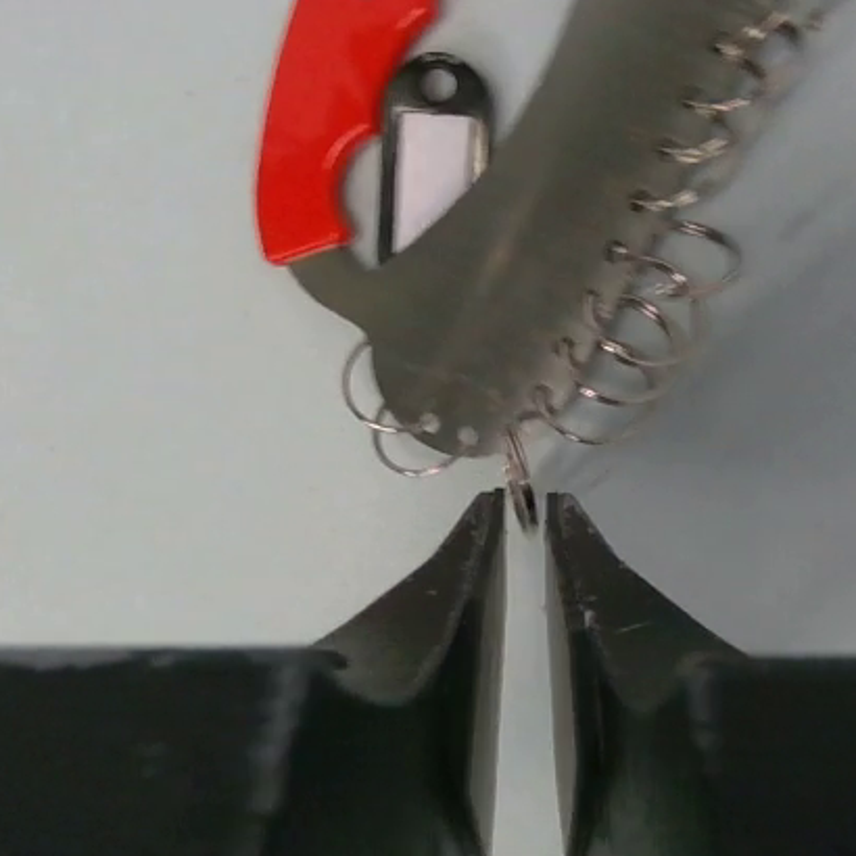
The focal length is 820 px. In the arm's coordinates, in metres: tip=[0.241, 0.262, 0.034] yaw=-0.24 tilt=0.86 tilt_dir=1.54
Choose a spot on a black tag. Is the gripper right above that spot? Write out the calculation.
Black tag: at (426, 165)
Spot straight below the gripper: (546, 496)
Gap right in the picture ≈ -0.024 m
Gap up in the picture ≈ 0.067 m
Picture right, in the arm's axes = (cos(yaw), sin(yaw)) = (cos(-0.24), sin(-0.24)) = (0.971, -0.238)
Picture up, in the arm's axes = (-sin(yaw), cos(yaw)) = (0.238, 0.971)
Move = gap right × picture right + gap up × picture up = -0.024 × (0.971, -0.238) + 0.067 × (0.238, 0.971) = (-0.007, 0.071) m
New position = tip + move = (0.241, 0.262) + (-0.007, 0.071) = (0.234, 0.333) m
Distance to move = √((-0.007)² + 0.071²) = 0.071 m
Lined up (within 0.02 m)? 0.071 ≥ 0.02, so no
